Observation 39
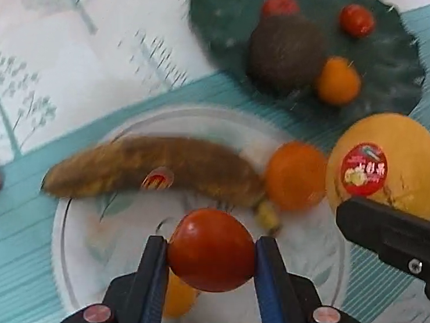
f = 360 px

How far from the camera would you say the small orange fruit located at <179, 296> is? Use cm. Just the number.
18.8

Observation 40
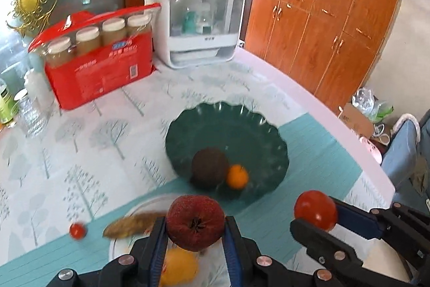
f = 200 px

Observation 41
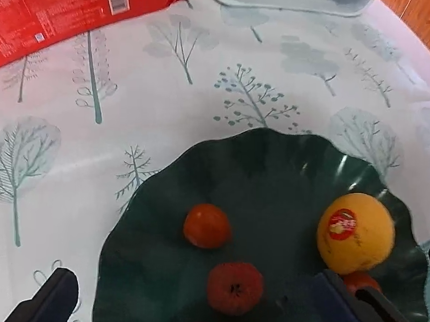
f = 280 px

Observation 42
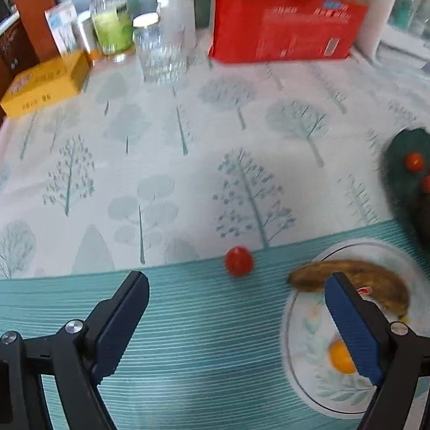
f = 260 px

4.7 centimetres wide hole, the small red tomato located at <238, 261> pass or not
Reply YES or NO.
YES.

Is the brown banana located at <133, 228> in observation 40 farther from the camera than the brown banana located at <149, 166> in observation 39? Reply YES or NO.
YES.

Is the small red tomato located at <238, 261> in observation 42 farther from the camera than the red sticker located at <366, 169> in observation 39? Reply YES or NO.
YES.

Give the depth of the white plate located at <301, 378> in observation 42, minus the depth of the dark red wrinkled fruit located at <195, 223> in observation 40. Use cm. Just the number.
9.6

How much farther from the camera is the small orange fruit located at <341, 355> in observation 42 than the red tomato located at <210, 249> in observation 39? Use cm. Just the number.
7.8

